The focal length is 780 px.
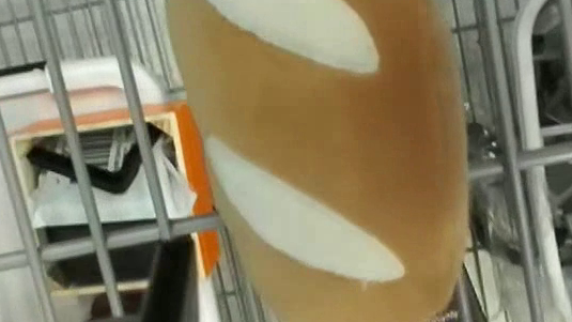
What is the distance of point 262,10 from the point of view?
0.179 metres

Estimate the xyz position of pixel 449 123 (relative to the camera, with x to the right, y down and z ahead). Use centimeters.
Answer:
(4.1, -0.9, 19.7)

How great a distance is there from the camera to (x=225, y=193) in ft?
0.696

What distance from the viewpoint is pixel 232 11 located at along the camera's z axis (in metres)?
0.182

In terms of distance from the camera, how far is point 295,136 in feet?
0.624

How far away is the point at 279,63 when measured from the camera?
18.3 cm

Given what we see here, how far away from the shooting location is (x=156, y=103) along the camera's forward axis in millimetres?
622

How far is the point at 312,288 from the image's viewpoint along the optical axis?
0.216 meters

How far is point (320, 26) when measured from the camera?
17.7 centimetres

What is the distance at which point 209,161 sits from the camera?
21.3cm

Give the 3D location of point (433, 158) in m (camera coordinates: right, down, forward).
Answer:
(0.037, 0.000, 0.195)
